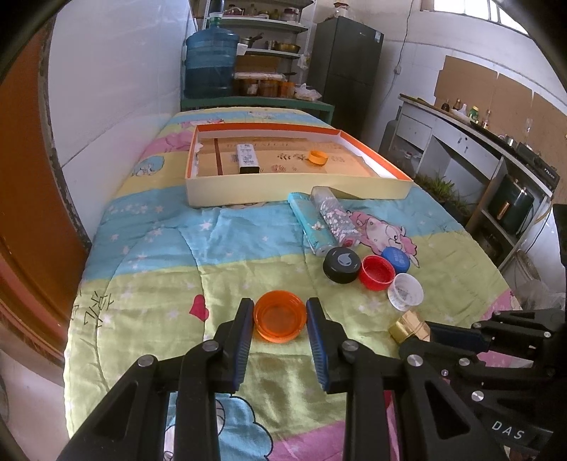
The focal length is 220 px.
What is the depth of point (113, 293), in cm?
12.2
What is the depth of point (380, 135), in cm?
197.1
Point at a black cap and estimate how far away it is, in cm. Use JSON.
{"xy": [341, 265], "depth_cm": 16.1}
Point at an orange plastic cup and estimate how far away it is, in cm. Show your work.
Position in the image: (280, 314)
Edge pixels: (279, 290), (279, 343)
Size in pixels = 343 - 290 = 53 px
Real size: about 3.0 cm
Depth = focal length * real size / size in pixels = 220 * 3.0 / 53 = 12.5 cm
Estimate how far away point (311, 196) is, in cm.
22.2
